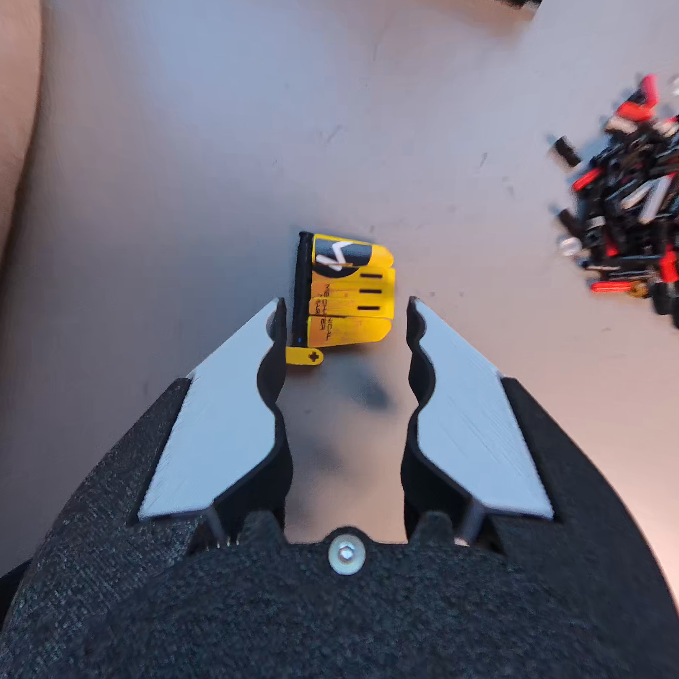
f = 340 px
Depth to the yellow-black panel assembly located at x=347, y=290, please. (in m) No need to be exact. I'd estimate 0.16 m.
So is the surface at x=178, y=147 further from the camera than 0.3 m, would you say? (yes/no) no
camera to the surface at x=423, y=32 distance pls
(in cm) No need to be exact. Roughly 18 cm from the viewpoint.
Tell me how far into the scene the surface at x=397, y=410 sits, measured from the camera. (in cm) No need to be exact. I'd estimate 16 cm.
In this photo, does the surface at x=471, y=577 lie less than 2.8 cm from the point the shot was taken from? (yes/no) no
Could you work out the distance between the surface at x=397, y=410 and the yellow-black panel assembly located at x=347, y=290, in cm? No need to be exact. Around 6 cm, point to point.
